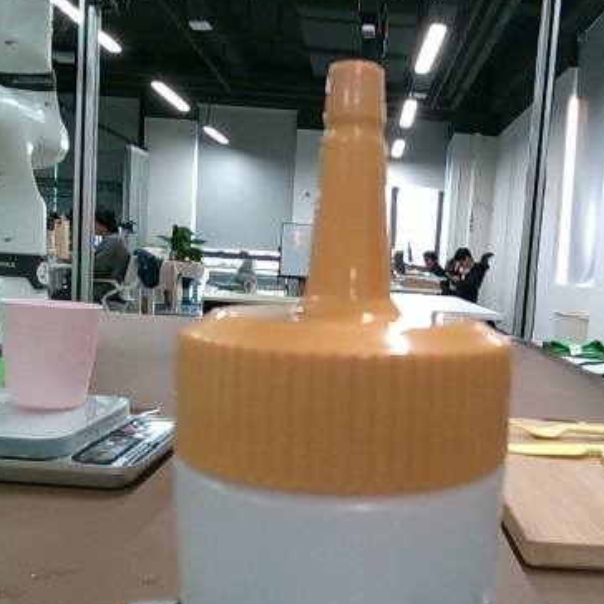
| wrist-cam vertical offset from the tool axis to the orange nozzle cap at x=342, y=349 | up: 6.7 centimetres |
